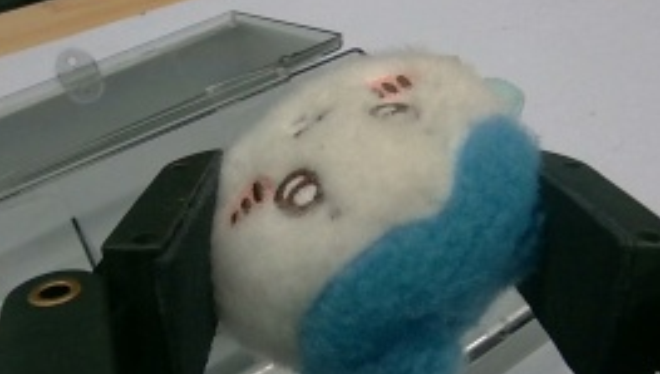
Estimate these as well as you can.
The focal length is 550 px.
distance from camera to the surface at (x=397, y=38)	31 centimetres
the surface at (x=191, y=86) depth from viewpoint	28 centimetres
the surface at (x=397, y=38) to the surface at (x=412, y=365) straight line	26 centimetres
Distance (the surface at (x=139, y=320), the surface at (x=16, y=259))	14 centimetres
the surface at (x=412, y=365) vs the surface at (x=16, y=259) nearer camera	the surface at (x=412, y=365)
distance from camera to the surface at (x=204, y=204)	8 centimetres
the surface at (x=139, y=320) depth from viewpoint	7 centimetres
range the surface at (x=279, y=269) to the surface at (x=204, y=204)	2 centimetres
